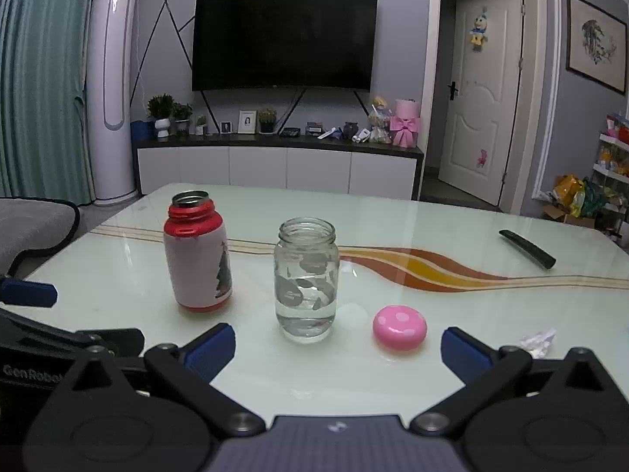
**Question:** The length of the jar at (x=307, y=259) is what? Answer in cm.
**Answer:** Estimated 13.7 cm.

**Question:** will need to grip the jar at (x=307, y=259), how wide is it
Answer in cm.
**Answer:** 6.6 cm or so.

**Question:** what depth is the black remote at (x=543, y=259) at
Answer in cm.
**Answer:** It's about 54.8 cm away.

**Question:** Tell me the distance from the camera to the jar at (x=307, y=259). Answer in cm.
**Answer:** About 30.6 cm.

